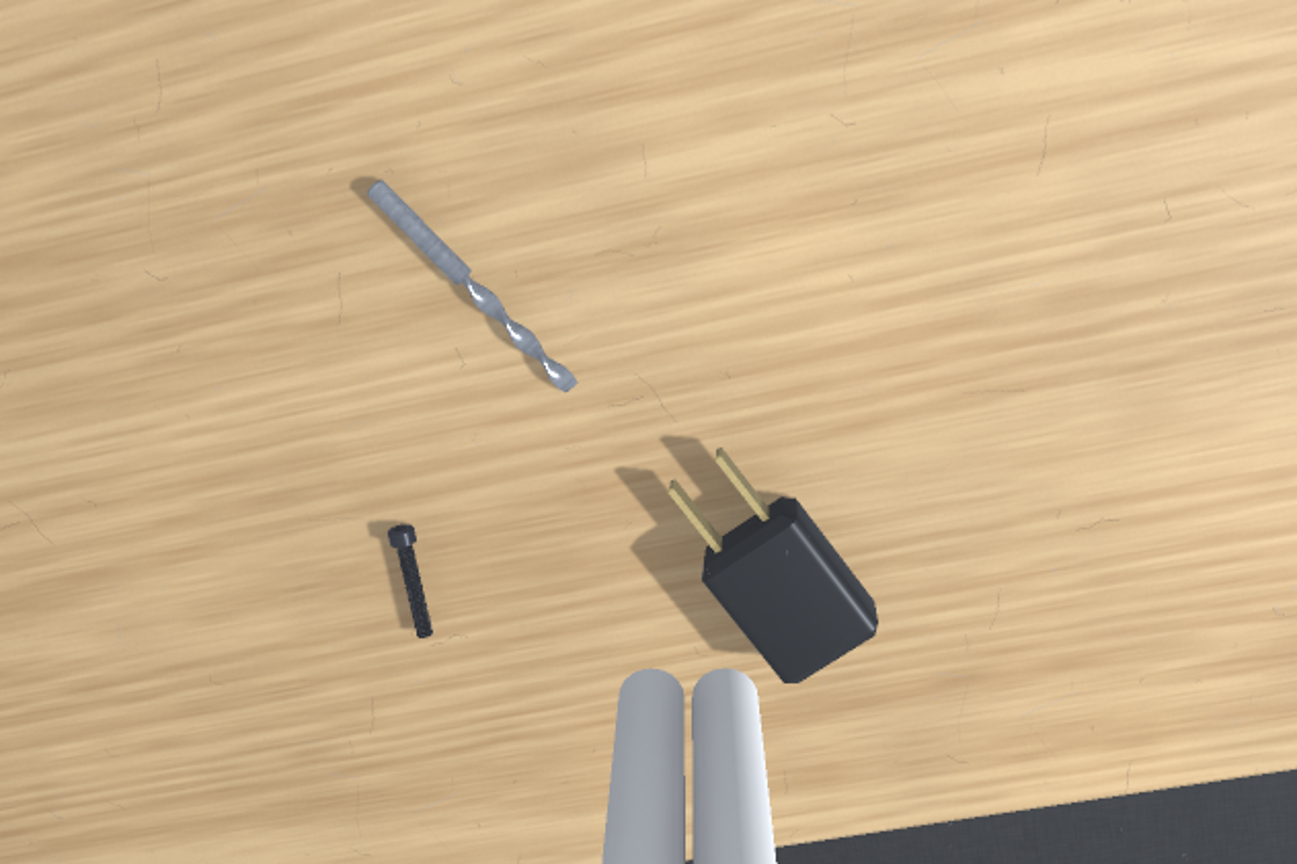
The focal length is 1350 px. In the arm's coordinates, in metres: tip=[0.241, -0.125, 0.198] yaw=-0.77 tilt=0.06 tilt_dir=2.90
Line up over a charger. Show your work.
Charger: at (782, 581)
Where the gripper would land: (720, 421)
Gap right in the image ≈ 0.014 m
Gap up in the image ≈ -0.031 m
Image right, in the arm's axes = (cos(yaw), sin(yaw)) = (cos(-0.77), sin(-0.77)) = (0.718, -0.696)
Image up, in the arm's axes = (-sin(yaw), cos(yaw)) = (0.696, 0.718)
Move = gap right × image right + gap up × image up = 0.014 × (0.718, -0.696) + (-0.031) × (0.696, 0.718) = (-0.012, -0.032) m
New position = tip + move = (0.241, -0.125) + (-0.012, -0.032) = (0.229, -0.157) m
Length of the move = √((-0.012)² + (-0.032)²) = 0.034 m
Lined up before moving (within 0.02 m)? 0.034 ≥ 0.02, so no
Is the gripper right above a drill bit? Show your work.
Drill bit: at (462, 276)
Where the gripper would land: (720, 421)
Gap right in the image ≈ -0.055 m
Gap up in the image ≈ 0.033 m
Image right, in the arm's axes = (cos(yaw), sin(yaw)) = (cos(-0.77), sin(-0.77)) = (0.718, -0.696)
Image up, in the arm's axes = (-sin(yaw), cos(yaw)) = (0.696, 0.718)
Move = gap right × image right + gap up × image up = -0.055 × (0.718, -0.696) + 0.033 × (0.696, 0.718) = (-0.017, 0.062) m
New position = tip + move = (0.241, -0.125) + (-0.017, 0.062) = (0.224, -0.063) m
Length of the move = √((-0.017)² + 0.062²) = 0.064 m
Lined up (within 0.02 m)? 0.064 ≥ 0.02, so no
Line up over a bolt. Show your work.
Bolt: at (411, 575)
Where the gripper would land: (720, 421)
Gap right in the image ≈ -0.071 m
Gap up in the image ≈ -0.036 m
Image right, in the arm's axes = (cos(yaw), sin(yaw)) = (cos(-0.77), sin(-0.77)) = (0.718, -0.696)
Image up, in the arm's axes = (-sin(yaw), cos(yaw)) = (0.696, 0.718)
Move = gap right × image right + gap up × image up = -0.071 × (0.718, -0.696) + (-0.036) × (0.696, 0.718) = (-0.076, 0.024) m
New position = tip + move = (0.241, -0.125) + (-0.076, 0.024) = (0.165, -0.101) m
Length of the move = √((-0.076)² + 0.024²) = 0.080 m
Lined up before moving (within 0.02 m)? 0.080 ≥ 0.02, so no
